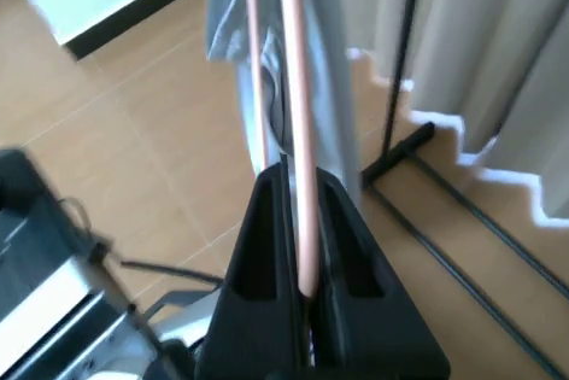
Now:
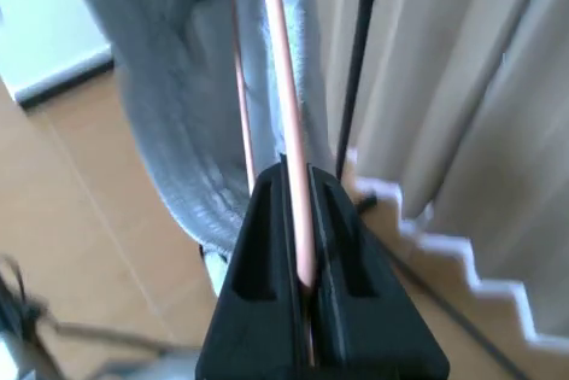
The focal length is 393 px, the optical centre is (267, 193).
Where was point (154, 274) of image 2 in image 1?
[208, 212]
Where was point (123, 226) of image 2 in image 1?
[176, 166]
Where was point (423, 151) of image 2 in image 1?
[489, 75]
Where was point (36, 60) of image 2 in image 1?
[82, 5]
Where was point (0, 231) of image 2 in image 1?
[65, 174]
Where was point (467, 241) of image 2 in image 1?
[535, 177]
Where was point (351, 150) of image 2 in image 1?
[406, 81]
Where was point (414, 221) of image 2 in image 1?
[474, 155]
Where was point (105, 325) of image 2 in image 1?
[165, 259]
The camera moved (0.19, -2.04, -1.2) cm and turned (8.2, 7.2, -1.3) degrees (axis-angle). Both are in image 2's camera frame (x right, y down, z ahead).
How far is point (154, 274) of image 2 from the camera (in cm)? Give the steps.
Match in image 1: (208, 212)
Lens distortion: small
With the camera's turn undone = (208, 212) rotated by (-8.2, -7.2, 1.3) degrees = (154, 269)
Disparity in y = 269 − 274 = -5 px, too small to triangulate
Depth by eye ≈ 117.9 cm
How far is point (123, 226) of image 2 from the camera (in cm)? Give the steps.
Match in image 1: (176, 166)
Lens distortion: small
With the camera's turn undone = (176, 166) rotated by (-8.2, -7.2, 1.3) degrees = (122, 220)
Disparity in y = 220 − 226 = -6 px, too small to triangulate
Depth by eye ≈ 128.2 cm
